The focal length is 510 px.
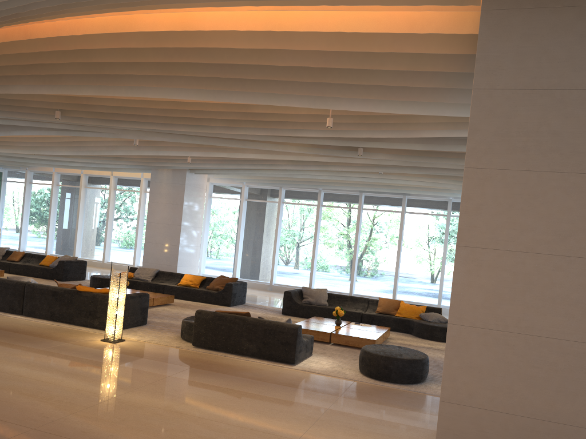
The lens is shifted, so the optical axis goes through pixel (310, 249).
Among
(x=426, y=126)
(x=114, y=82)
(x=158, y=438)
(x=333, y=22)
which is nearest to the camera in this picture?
(x=158, y=438)

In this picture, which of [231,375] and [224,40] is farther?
[231,375]

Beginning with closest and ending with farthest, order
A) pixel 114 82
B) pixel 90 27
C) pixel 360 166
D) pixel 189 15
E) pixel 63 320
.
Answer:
1. pixel 189 15
2. pixel 90 27
3. pixel 114 82
4. pixel 63 320
5. pixel 360 166

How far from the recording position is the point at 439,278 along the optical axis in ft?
51.2

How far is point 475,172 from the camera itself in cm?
401

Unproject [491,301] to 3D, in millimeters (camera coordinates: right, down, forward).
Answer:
(1412, 412, 3954)

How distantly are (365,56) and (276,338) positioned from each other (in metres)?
3.93

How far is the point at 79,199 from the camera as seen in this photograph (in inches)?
770

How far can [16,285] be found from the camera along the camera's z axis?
8762mm

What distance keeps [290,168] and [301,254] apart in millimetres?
5159

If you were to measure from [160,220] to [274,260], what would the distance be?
3898mm

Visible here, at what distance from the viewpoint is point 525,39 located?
3.91m

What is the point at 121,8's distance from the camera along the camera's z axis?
515 cm

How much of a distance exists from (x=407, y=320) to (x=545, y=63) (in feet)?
25.2

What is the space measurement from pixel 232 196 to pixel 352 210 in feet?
14.3

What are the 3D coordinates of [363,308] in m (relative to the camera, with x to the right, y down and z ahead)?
(1.24, 1.39, 11.83)

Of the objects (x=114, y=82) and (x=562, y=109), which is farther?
(x=114, y=82)

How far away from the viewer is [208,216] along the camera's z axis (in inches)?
708

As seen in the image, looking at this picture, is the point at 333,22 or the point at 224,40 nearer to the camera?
the point at 333,22

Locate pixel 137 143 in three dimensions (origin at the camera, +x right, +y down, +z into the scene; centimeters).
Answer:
(-379, -229, 1108)

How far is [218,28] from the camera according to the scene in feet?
17.6

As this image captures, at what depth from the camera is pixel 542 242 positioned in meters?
3.85

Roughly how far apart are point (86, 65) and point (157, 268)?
9.63 meters
